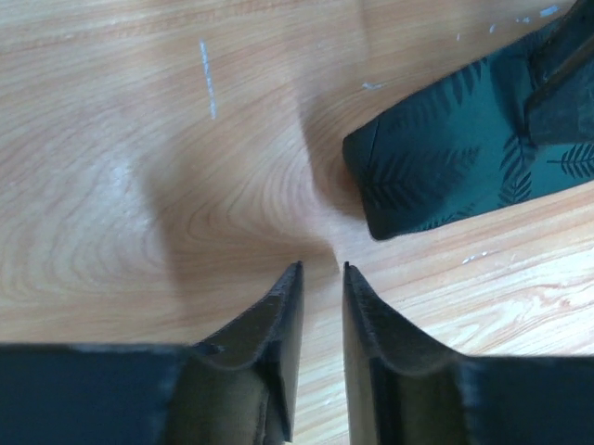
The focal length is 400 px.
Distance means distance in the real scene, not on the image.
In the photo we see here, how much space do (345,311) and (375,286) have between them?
4.7cm

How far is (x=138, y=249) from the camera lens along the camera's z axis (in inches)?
5.43

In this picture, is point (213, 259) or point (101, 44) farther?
point (213, 259)

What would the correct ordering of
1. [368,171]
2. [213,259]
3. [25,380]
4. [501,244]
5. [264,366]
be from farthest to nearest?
[501,244]
[213,259]
[368,171]
[264,366]
[25,380]

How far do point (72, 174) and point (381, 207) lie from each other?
9.5 centimetres

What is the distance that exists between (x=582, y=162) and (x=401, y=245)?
0.089m

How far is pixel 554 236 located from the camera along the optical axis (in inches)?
7.06

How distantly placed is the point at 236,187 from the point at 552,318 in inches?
6.75

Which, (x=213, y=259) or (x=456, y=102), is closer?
(x=456, y=102)

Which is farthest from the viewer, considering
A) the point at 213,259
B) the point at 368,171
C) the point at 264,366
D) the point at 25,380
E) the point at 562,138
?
the point at 213,259

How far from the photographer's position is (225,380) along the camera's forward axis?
0.042 metres

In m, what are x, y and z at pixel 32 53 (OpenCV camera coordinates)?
(-0.073, -0.047, 0.117)

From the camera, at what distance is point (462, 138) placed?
0.102m

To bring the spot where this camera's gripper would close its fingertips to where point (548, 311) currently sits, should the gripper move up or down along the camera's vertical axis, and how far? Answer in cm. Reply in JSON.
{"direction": "down", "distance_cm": 2.6}

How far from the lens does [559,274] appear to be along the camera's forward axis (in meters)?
0.187

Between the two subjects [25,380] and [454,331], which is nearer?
[25,380]

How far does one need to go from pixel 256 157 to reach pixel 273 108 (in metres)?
0.017

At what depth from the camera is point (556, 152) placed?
0.160 m

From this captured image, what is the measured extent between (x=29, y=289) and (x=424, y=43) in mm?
157

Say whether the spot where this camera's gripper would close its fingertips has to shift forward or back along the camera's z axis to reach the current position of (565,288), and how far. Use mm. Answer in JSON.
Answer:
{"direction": "forward", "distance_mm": 41}

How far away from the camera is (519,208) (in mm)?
170

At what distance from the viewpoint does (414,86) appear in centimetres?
14.4

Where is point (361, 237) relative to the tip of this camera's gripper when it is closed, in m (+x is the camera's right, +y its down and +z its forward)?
(0.016, -0.013, 0.007)

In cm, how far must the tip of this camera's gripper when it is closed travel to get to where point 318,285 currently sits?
1.0

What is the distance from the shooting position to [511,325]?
0.617 ft

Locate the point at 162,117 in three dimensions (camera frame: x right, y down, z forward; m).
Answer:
(-0.042, -0.033, 0.129)

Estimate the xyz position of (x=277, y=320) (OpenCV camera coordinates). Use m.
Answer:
(-0.004, 0.022, 0.092)
